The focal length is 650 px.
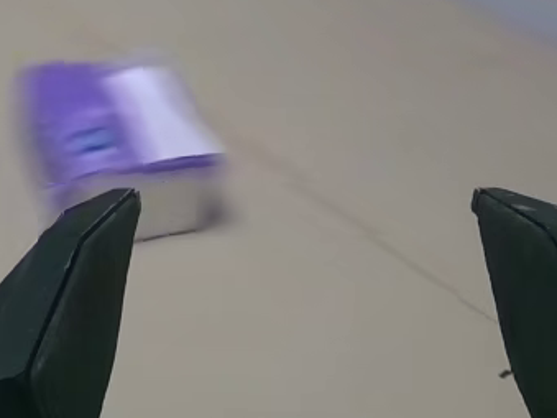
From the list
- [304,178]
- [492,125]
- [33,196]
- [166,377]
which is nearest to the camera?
[166,377]

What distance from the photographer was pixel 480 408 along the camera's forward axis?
1.314ft

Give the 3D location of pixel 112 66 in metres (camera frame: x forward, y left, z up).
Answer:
(0.441, 0.117, 0.100)

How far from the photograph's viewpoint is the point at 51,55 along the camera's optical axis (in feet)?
1.795

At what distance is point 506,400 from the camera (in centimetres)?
41.2

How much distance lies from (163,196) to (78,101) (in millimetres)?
83

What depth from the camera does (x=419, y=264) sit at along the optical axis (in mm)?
487

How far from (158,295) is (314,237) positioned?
13.3cm

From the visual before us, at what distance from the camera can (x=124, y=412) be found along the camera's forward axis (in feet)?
1.066

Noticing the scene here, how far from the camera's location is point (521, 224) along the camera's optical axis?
0.109 m

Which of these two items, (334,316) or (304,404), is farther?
(334,316)

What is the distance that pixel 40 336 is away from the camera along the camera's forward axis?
0.261ft

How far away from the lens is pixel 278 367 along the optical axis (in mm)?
376

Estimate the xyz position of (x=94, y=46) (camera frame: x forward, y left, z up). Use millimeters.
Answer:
(579, 170, 150)

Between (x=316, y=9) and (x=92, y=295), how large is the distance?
0.779m

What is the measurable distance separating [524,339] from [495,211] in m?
0.023

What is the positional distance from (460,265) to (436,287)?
0.131 ft

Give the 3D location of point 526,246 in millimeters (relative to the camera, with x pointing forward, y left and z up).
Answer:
(107, -40, -6)

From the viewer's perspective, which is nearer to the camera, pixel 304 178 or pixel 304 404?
pixel 304 404

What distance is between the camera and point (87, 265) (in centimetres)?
9.5

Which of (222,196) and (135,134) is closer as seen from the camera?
(135,134)

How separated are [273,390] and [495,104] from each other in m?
0.516

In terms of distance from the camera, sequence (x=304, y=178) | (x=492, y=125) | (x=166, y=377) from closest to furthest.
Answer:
(x=166, y=377) < (x=304, y=178) < (x=492, y=125)
